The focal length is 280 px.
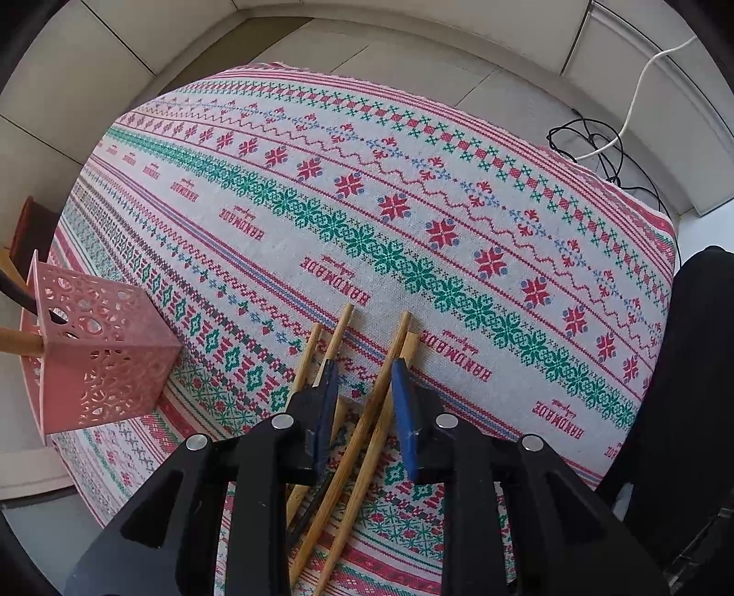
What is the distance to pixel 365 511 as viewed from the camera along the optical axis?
0.12 metres

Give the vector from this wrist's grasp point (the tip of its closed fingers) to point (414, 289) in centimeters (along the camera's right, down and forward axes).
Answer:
(2.3, -3.9, 0.5)

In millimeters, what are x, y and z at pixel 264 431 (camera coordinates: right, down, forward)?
(-29, 37, 70)

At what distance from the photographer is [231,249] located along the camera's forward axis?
0.15 m

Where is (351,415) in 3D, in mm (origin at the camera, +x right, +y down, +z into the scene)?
(-8, 57, 132)

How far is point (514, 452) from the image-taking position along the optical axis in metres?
0.07

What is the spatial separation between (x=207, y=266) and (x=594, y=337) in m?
0.23

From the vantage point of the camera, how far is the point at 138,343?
0.12 meters

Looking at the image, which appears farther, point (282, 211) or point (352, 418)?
point (282, 211)

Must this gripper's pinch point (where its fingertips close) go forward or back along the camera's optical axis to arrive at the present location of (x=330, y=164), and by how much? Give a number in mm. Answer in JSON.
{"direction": "forward", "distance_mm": 21}

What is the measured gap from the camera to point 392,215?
0.465ft

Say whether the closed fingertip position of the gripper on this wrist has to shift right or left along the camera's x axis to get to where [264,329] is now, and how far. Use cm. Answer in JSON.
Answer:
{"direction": "left", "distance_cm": 5.5}

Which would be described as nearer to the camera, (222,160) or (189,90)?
(222,160)

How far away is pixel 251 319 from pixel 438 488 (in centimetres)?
13.5

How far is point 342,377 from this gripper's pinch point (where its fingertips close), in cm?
1.3

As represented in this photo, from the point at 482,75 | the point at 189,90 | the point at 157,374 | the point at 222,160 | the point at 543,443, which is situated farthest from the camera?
the point at 482,75

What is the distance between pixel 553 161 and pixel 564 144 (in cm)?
42.1

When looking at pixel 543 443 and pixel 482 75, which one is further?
pixel 482 75

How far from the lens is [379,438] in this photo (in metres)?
0.13

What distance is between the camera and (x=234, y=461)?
0.06 meters

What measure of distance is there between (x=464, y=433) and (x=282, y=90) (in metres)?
0.24

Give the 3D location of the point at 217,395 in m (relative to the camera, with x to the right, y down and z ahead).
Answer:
(-0.089, 0.057, 0.145)

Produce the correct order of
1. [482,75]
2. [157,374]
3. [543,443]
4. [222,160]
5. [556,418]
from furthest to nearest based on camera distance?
[482,75], [222,160], [157,374], [556,418], [543,443]

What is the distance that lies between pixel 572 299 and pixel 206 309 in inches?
8.20

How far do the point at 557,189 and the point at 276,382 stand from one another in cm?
19.2

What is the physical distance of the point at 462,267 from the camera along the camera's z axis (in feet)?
0.44

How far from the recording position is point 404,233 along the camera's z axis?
0.458 ft
